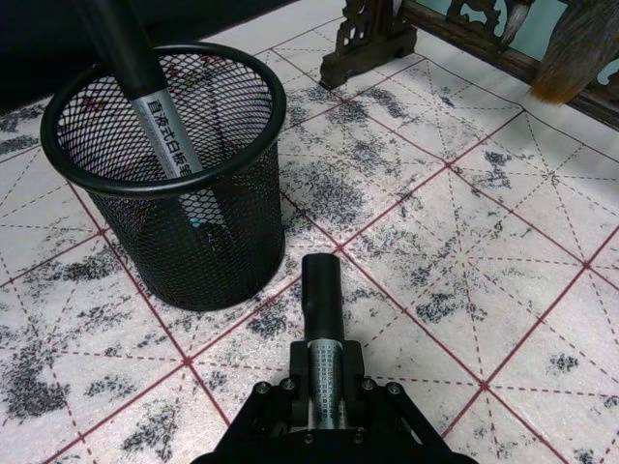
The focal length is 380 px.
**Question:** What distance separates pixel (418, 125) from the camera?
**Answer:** Roughly 0.286 meters.

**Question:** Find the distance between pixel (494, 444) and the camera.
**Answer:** Roughly 0.164 meters.

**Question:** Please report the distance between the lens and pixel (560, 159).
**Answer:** Roughly 0.267 meters.

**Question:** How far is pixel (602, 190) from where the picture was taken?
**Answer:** Roughly 0.251 meters.

